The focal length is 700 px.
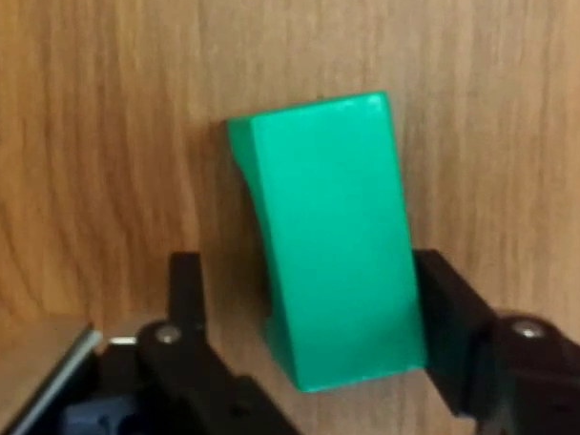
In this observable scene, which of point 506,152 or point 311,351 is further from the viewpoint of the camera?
point 506,152

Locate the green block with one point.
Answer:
(337,243)

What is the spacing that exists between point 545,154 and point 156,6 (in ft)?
0.36

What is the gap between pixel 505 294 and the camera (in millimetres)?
201

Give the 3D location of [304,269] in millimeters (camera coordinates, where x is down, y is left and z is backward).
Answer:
(12, -3, -159)

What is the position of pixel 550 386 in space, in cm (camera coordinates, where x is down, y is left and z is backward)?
(2.4, -3.7, -10.6)

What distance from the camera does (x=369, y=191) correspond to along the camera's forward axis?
0.525ft

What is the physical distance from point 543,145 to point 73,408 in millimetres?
144

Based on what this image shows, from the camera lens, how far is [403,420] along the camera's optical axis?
200mm

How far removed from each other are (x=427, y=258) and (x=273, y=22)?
7.0cm

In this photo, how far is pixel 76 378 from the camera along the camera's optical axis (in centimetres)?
11.2

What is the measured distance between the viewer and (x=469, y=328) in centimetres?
13.9

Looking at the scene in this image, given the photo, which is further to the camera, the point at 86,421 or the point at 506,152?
the point at 506,152

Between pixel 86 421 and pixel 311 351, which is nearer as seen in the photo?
pixel 86 421

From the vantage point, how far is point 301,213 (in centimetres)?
15.8

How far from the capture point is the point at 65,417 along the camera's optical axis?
4.24 inches

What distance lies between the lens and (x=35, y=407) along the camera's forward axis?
0.10 meters

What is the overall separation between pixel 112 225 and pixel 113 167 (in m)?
0.01
